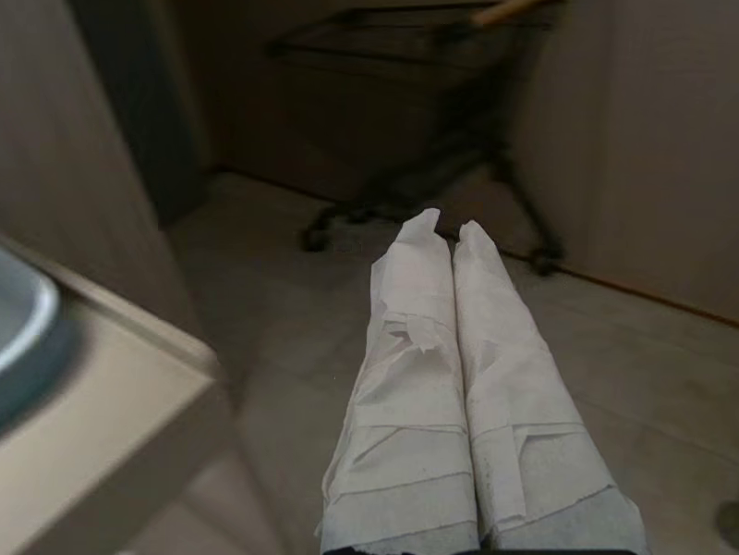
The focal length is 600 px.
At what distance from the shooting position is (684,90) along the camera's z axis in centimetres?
154.9

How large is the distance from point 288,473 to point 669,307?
4.315 ft

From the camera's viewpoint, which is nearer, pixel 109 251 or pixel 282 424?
pixel 109 251

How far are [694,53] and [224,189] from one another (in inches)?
72.29

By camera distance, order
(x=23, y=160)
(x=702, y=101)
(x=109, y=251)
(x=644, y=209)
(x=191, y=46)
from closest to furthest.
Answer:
(x=23, y=160)
(x=109, y=251)
(x=702, y=101)
(x=644, y=209)
(x=191, y=46)

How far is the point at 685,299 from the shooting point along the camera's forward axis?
1.917 m

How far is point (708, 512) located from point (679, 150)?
3.151ft

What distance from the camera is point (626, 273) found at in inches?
78.07

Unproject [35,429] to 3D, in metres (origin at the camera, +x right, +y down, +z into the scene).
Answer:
(-0.305, 0.139, 0.555)

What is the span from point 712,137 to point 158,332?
1.557 metres

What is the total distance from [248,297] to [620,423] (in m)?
1.239

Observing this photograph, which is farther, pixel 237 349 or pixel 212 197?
pixel 212 197

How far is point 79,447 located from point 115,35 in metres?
1.954

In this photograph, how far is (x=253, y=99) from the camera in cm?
235.6

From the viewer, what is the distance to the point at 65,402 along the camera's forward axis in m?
0.578

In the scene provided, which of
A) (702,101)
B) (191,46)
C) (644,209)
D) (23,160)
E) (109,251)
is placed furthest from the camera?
(191,46)

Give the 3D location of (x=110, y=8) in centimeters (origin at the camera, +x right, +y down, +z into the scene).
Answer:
(-86.5, -89.5, 207.8)

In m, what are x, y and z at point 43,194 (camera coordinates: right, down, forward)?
(-0.586, -0.148, 1.113)

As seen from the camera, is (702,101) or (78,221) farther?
(702,101)

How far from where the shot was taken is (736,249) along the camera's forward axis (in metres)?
1.725

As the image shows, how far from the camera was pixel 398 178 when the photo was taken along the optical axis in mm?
1667

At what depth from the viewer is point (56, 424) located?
55.8cm

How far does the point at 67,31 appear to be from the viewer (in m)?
1.068
